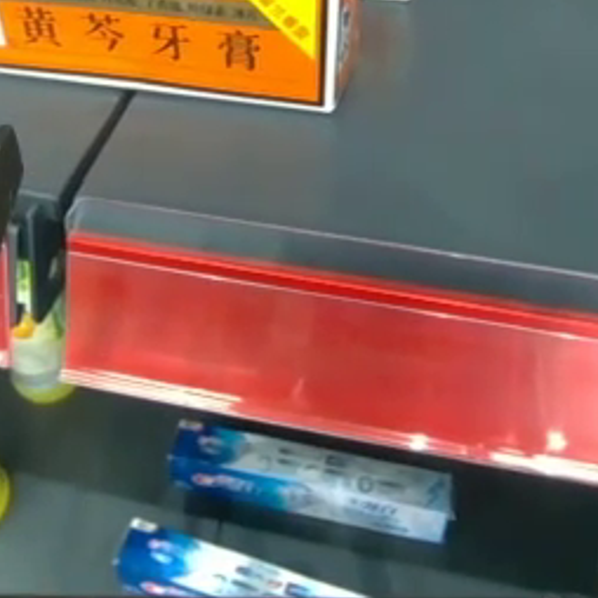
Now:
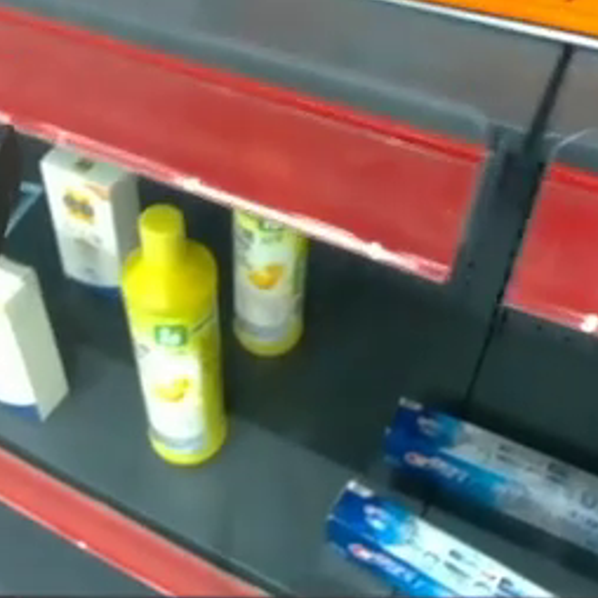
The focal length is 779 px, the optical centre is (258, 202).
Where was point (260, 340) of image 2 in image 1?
[37, 389]
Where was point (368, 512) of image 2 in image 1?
[153, 547]
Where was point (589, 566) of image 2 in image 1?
[379, 547]
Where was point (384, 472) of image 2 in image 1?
[178, 497]
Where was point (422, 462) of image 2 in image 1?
[210, 481]
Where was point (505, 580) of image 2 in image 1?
[291, 584]
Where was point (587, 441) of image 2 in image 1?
hidden
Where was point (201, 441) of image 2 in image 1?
out of view
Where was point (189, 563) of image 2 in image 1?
out of view
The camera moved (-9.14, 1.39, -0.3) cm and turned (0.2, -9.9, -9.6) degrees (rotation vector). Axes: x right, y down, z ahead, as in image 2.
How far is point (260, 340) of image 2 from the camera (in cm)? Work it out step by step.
Match in image 1: (37, 389)
Lens distortion: small
With the camera's turn undone = (37, 389) rotated by (-0.2, 9.9, 9.6) degrees = (149, 358)
Parallax in x = 149 - 260 = -111 px
Pixels from centre = 149 - 258 = -109 px
Depth = (focal length * move right - pixels from centre * move ahead) / parallax = (779 * (-9.14) - (-109) * (-0.3)) / (-111) = (-7120.06 - 32.7) / (-111) = -7152.76 / (-111) = 64.4 cm
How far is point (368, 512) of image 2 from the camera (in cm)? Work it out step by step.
Match in image 1: (153, 547)
Lens distortion: small
With the camera's turn undone = (153, 547) rotated by (-0.2, 9.9, 9.6) degrees = (232, 534)
Parallax in x = 232 - 368 = -136 px
Pixels from centre = 232 - 258 = -26 px
Depth = (focal length * move right - pixels from centre * move ahead) / parallax = (779 * (-9.14) - (-26) * (-0.3)) / (-136) = (-7120.06 - 7.8) / (-136) = -7127.86 / (-136) = 52.4 cm
